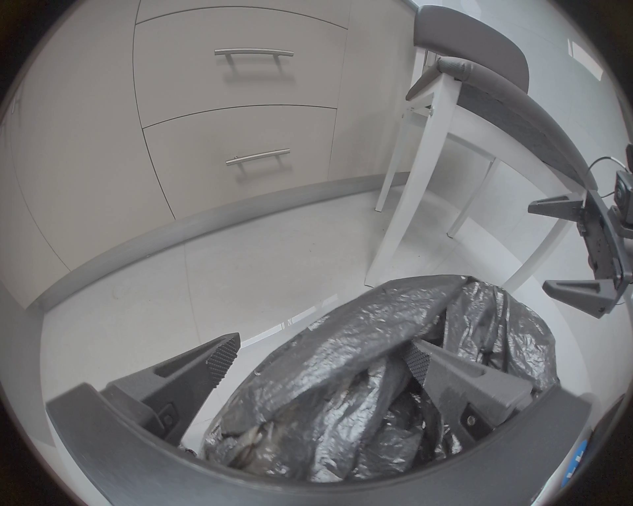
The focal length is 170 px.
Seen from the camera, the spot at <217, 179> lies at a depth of 0.343 m.
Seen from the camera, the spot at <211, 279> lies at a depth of 0.374 m.
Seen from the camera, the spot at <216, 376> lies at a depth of 0.065 m.
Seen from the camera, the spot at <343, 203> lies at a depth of 0.667 m.
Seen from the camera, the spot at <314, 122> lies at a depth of 0.372 m.
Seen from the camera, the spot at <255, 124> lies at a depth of 0.306 m.
